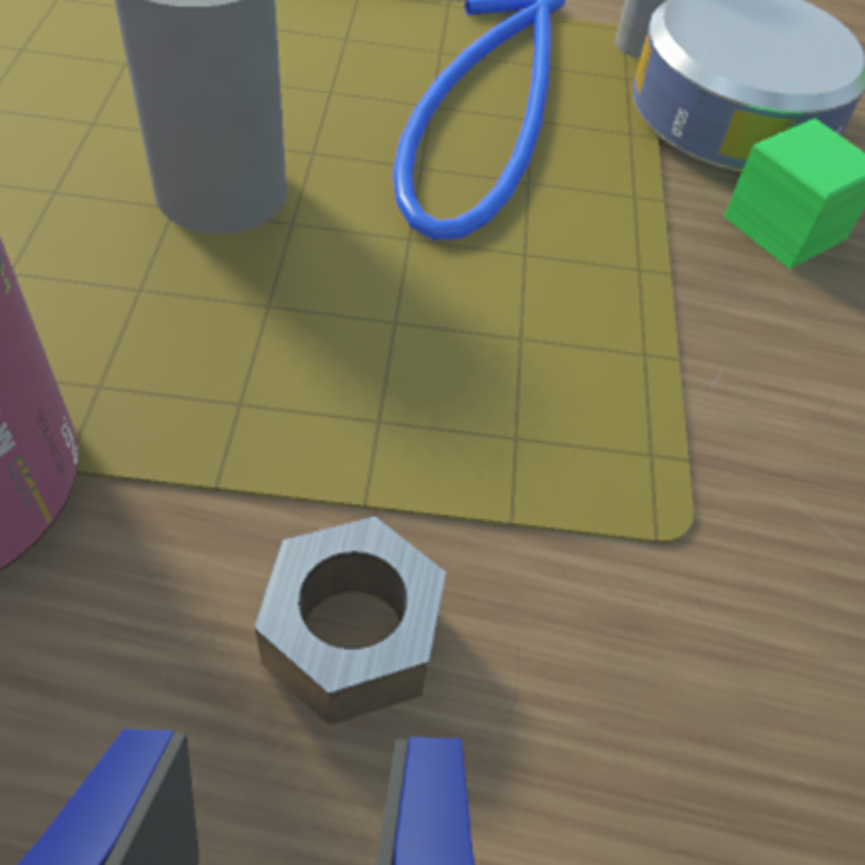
Operator: The block @ <802, 193> on the left side of the tool? Answer yes or no.
Robot: No
Operator: What horizontal-and-vertical displacement aligns the gripper with the can @ <743, 72> in cm? Number only. Count left and down as positive.
Robot: [-11.9, -11.4]
Operator: how far is the hand from the nut @ <328, 577> at the finger tips
Measure in cm. Number only.
Robot: 8.4
Operator: Looking at the image, is the cylinder @ <203, 74> situated on the gripper's left or right?
Robot: left
Operator: depth from camera for the block @ <802, 193>
Measure in cm. Number only.
Robot: 30.1
